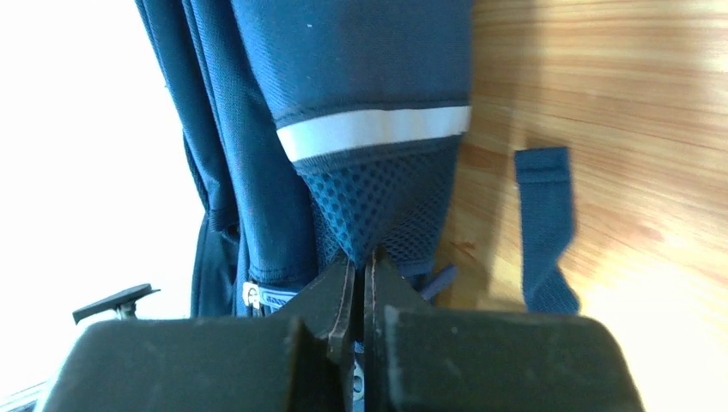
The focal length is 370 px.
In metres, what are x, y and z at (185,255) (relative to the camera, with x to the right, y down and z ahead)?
(-0.388, 0.114, 0.816)

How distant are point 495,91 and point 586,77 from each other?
0.151ft

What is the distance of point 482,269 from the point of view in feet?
0.761

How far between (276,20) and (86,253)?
2.661 ft

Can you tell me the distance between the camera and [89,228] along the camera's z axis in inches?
27.64

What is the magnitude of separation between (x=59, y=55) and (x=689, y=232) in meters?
0.798

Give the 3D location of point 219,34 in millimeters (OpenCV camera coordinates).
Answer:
(-47, -56, 122)

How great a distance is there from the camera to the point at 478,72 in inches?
7.53

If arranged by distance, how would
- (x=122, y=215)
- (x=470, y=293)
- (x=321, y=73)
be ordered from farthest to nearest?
(x=122, y=215) > (x=470, y=293) > (x=321, y=73)

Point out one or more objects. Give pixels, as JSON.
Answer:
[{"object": "mesh side pocket", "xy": [378, 202]}]

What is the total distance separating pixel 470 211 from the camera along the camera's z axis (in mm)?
226

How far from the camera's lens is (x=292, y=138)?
0.113m

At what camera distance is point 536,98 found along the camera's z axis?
167 millimetres

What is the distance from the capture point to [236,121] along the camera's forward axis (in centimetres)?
13.1

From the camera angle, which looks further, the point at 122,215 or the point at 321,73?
the point at 122,215

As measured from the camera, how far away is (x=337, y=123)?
0.110 meters

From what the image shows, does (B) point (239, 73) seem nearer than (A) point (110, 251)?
Yes

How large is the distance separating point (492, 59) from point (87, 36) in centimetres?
68.8
